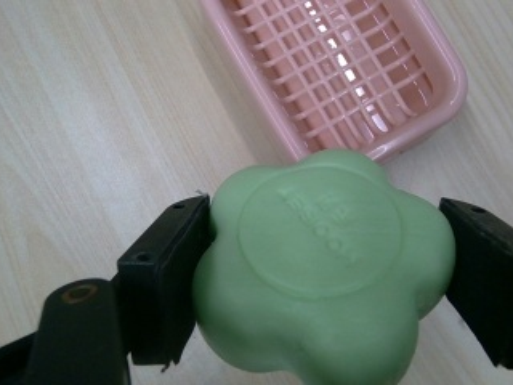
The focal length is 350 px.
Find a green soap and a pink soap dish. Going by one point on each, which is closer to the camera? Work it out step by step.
Green soap: at (324, 268), depth ≈ 7.0 cm
Pink soap dish: at (348, 63), depth ≈ 16.9 cm
Compare the depths: 7.0 < 16.9
Answer: green soap
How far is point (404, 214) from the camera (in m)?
0.078
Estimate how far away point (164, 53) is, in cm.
18.2
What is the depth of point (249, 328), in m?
0.069
